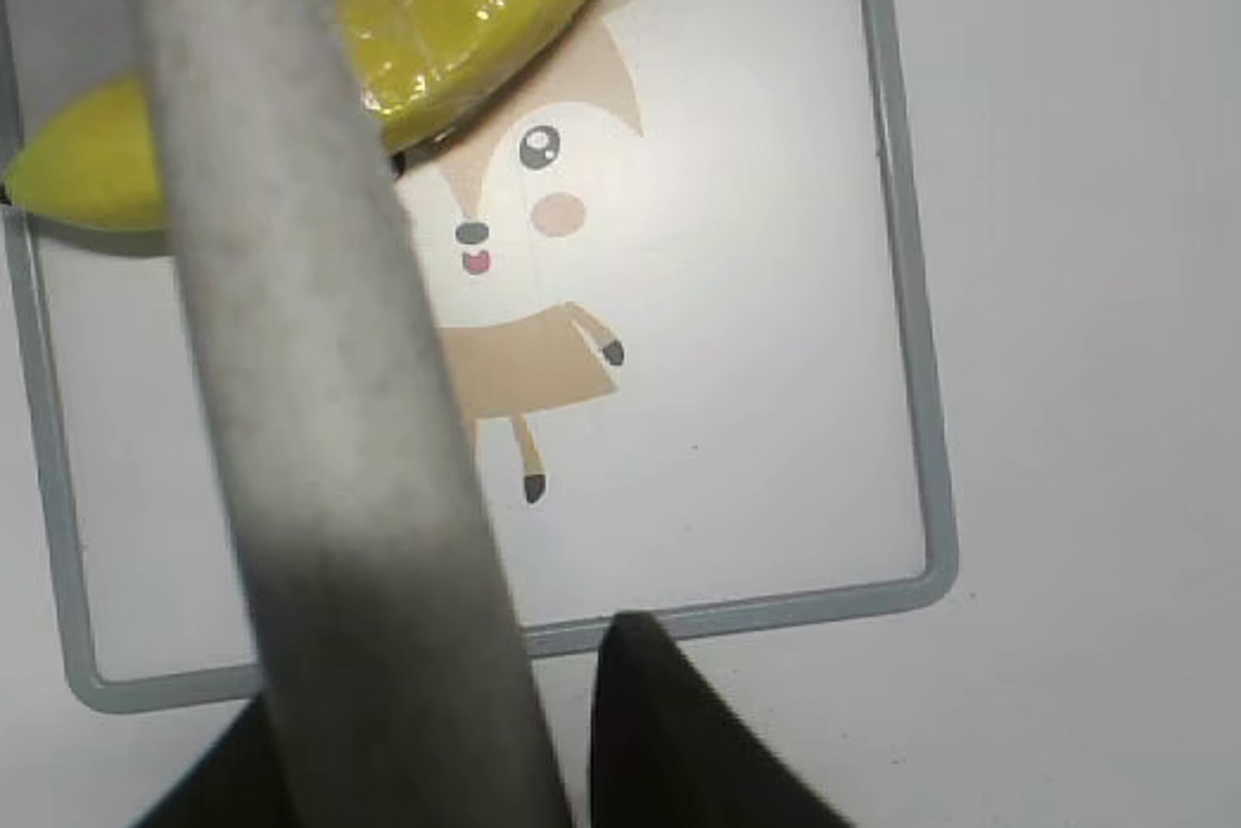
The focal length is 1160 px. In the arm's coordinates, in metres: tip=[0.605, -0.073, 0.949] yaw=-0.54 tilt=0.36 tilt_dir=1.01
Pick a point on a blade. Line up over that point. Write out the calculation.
Blade: pixel (326, 423)
Going straight down, the gripper lands at: (482, 717)
Offset right in the picture: about -0.011 m
Offset up in the picture: about 0.031 m
Picture right, in the arm's axes = (cos(yaw), sin(yaw)) = (cos(-0.54), sin(-0.54)) = (0.858, -0.514)
Picture up, in the arm's axes = (-sin(yaw), cos(yaw)) = (0.514, 0.858)
Move = offset right * picture right + offset up * picture up = -0.011 * (0.858, -0.514) + 0.031 * (0.514, 0.858) = (0.006, 0.032) m
Target = tip + move = (0.605, -0.073) + (0.006, 0.032) = (0.611, -0.041) m
Distance to move = sqrt(0.006^2 + 0.032^2) = 0.033 m
Already lined up (within 0.02 m)? 0.033 >= 0.02, so no
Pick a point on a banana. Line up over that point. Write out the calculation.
Banana: pixel (444, 55)
Going straight down, the gripper lands at: (482, 717)
Offset right in the picture: about -0.004 m
Offset up in the picture: about 0.108 m
Picture right, in the arm's axes = (cos(yaw), sin(yaw)) = (cos(-0.54), sin(-0.54)) = (0.858, -0.514)
Picture up, in the arm's axes = (-sin(yaw), cos(yaw)) = (0.514, 0.858)
Move = offset right * picture right + offset up * picture up = -0.004 * (0.858, -0.514) + 0.108 * (0.514, 0.858) = (0.052, 0.095) m
Target = tip + move = (0.605, -0.073) + (0.052, 0.095) = (0.657, 0.022) m
Distance to move = sqrt(0.052^2 + 0.095^2) = 0.108 m
Already lined up (within 0.02 m)? 0.108 >= 0.02, so no
